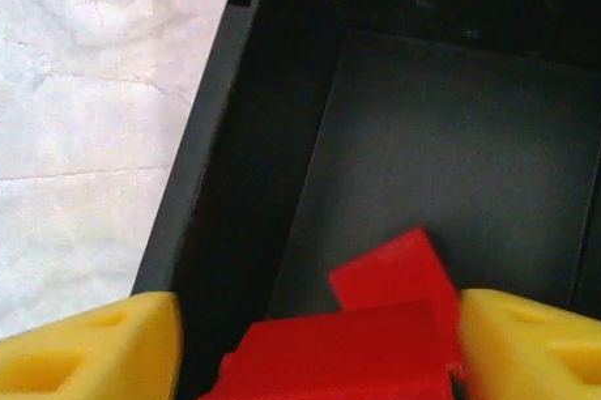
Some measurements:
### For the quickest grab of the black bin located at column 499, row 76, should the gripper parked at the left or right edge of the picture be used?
right

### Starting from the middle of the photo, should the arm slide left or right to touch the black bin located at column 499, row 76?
right

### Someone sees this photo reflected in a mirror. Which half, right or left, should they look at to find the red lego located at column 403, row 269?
left

